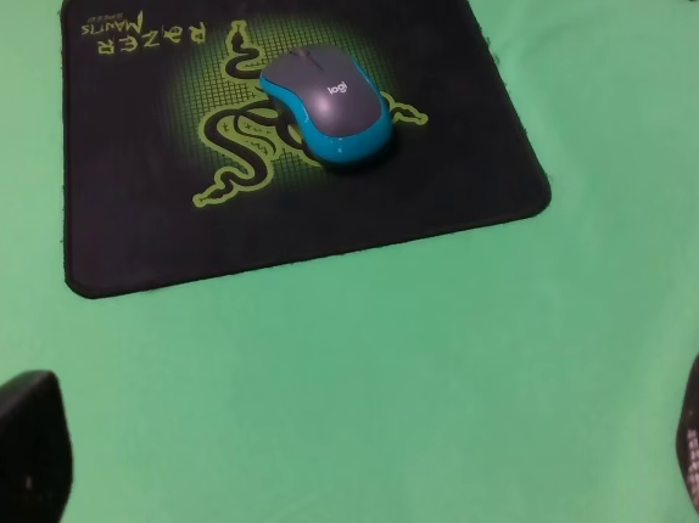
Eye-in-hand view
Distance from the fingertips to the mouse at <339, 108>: 0.309 metres.
